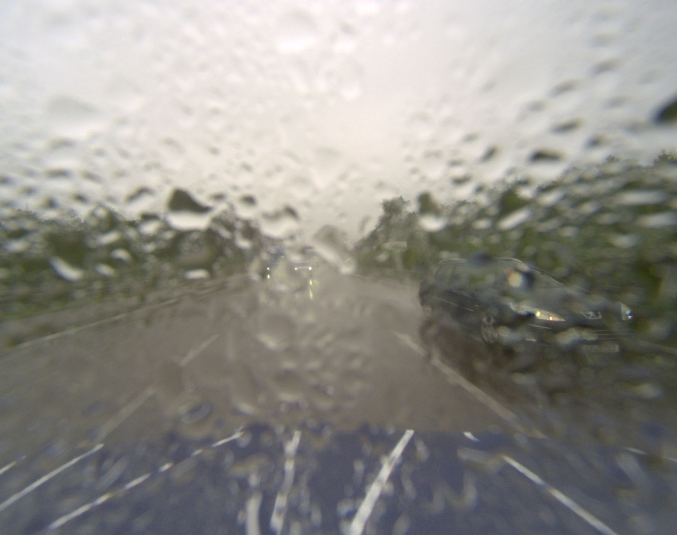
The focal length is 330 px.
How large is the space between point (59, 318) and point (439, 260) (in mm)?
15778

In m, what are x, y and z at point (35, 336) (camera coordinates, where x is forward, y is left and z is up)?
(7.45, 7.66, -1.74)

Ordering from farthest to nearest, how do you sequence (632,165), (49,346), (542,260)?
(632,165)
(542,260)
(49,346)

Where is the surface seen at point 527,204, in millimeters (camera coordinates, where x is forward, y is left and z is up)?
(48867, -25268, 8665)

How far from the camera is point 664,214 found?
30.8 metres

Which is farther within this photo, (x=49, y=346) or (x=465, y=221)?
(x=465, y=221)

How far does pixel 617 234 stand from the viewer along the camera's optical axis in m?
8.23

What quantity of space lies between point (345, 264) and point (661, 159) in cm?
3374

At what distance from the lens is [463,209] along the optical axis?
73551 millimetres

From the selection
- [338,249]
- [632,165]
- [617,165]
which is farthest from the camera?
[617,165]

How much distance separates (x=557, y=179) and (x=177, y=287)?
45.2m

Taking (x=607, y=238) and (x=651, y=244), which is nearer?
(x=651, y=244)

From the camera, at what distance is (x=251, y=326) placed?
810 centimetres

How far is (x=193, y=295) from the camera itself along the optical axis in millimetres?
17065

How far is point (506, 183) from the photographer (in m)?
49.5

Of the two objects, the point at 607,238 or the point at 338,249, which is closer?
the point at 338,249

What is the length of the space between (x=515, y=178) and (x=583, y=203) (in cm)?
1326

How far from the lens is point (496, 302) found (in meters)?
7.02

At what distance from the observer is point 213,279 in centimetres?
3238

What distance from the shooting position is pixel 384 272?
88.5 ft

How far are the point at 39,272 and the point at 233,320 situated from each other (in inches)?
545

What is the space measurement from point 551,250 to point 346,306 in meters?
6.04

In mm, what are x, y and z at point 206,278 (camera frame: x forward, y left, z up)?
(32840, 13842, -1155)
